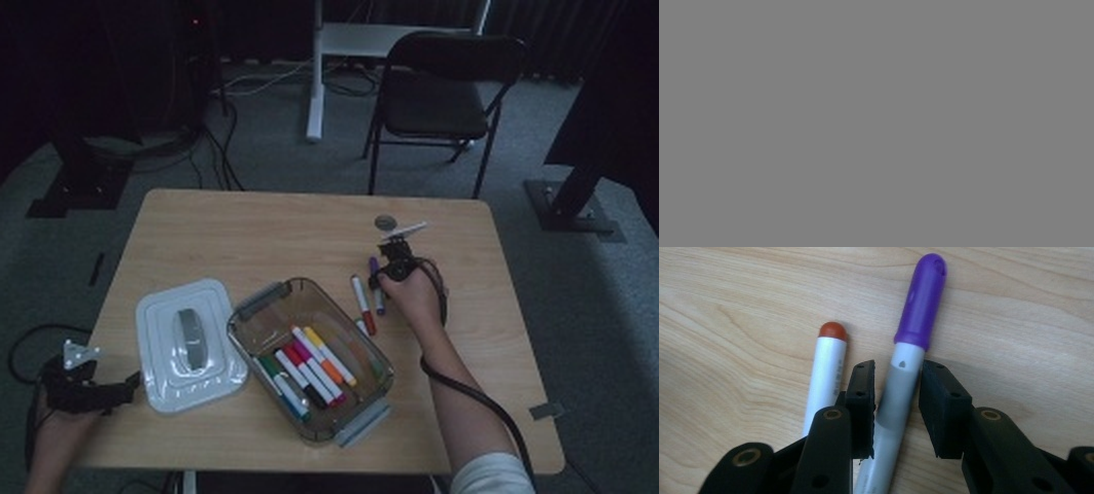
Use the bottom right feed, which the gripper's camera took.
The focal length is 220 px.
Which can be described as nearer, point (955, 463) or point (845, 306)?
point (955, 463)

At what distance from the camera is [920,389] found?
3.67 inches

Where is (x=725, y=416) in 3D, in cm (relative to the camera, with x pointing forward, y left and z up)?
(13.5, 9.2, -2.8)

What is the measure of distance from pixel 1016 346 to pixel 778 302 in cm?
13.5

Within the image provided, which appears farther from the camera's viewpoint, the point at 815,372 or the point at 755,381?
the point at 755,381

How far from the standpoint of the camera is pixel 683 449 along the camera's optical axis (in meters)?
0.138

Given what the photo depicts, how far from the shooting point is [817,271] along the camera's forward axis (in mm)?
135

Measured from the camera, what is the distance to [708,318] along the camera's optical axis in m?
0.149

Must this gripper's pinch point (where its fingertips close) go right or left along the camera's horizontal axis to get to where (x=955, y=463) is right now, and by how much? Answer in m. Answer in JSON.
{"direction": "right", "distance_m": 0.029}

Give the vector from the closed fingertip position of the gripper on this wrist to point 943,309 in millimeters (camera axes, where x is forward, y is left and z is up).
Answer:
(3, -26, 38)

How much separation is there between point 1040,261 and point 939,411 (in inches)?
3.77

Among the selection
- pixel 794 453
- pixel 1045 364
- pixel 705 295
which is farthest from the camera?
pixel 705 295

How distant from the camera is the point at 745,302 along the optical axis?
0.472ft

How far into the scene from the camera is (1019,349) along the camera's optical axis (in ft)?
0.344

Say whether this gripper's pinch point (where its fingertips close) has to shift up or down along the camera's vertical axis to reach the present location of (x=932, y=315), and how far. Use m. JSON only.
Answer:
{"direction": "up", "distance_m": 0.033}

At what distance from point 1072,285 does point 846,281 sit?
0.371 feet

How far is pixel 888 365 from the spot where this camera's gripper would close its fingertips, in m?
0.010

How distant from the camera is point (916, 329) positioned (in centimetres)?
10.5

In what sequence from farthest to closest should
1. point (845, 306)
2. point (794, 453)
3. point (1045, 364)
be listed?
point (845, 306), point (1045, 364), point (794, 453)

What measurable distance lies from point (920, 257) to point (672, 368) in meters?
0.174

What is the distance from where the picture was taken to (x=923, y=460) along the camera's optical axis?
0.108 metres

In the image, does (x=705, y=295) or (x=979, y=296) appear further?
(x=705, y=295)

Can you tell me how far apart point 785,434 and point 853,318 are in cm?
7.5

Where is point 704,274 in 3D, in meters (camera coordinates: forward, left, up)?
(0.155, 0.120, 0.067)

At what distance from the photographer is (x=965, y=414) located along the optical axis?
70 mm

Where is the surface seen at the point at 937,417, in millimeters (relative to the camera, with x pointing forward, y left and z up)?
(76, -21, -16)
